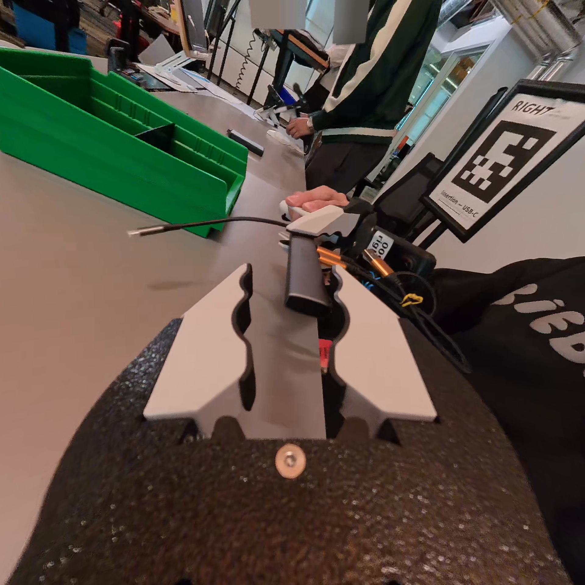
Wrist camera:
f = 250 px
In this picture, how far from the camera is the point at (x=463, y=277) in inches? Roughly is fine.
17 inches
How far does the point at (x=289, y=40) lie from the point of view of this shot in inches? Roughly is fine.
83 inches
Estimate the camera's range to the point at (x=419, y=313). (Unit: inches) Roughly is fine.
8 inches
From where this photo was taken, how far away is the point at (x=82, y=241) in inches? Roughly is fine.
11 inches
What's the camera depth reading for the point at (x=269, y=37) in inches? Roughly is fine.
92 inches
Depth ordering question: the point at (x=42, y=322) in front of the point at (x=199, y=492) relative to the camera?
no
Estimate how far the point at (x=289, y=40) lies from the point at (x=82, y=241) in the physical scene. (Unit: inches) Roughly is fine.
111 inches
